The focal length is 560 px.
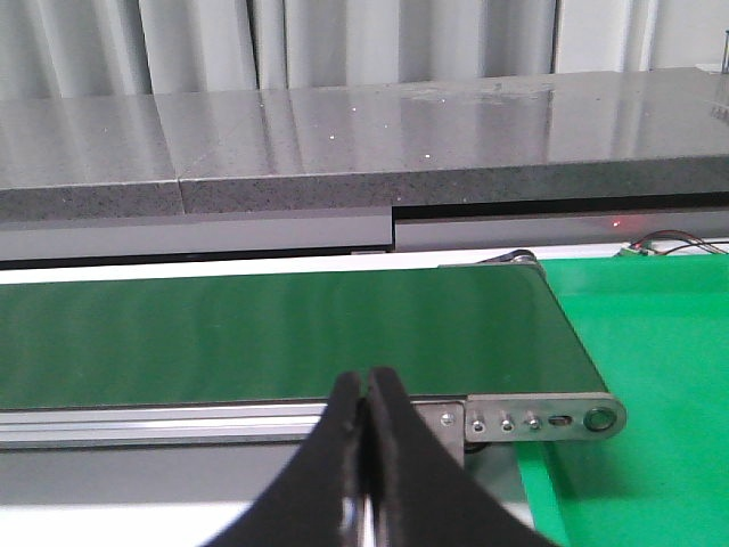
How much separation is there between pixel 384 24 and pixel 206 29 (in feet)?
1.14

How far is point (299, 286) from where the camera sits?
1.361 ft

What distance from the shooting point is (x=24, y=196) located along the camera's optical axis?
0.60m

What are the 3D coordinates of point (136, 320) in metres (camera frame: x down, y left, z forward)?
(0.041, 0.153, 0.384)

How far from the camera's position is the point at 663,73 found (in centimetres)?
106.2

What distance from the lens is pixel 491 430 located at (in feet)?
0.97

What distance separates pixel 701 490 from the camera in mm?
314

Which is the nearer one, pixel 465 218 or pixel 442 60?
pixel 465 218

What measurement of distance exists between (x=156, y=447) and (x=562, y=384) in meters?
0.23

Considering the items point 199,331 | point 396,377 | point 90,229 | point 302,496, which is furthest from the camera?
point 90,229

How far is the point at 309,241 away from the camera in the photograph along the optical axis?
632 mm

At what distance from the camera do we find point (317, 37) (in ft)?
3.69

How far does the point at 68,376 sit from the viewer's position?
331mm

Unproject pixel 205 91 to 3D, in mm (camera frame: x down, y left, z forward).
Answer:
(-336, 310, 1126)

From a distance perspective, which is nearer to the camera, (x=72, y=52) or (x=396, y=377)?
(x=396, y=377)

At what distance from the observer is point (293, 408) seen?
0.30 metres

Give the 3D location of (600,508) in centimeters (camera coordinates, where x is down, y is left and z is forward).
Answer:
(13.5, -13.0, 30.7)

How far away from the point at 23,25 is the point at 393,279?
115.3 centimetres

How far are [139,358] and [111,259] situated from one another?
1.116 ft

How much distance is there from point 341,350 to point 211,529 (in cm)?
12.2

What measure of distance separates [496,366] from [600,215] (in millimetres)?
364

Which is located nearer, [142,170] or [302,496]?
[302,496]

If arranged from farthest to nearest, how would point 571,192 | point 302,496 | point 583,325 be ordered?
1. point 571,192
2. point 583,325
3. point 302,496
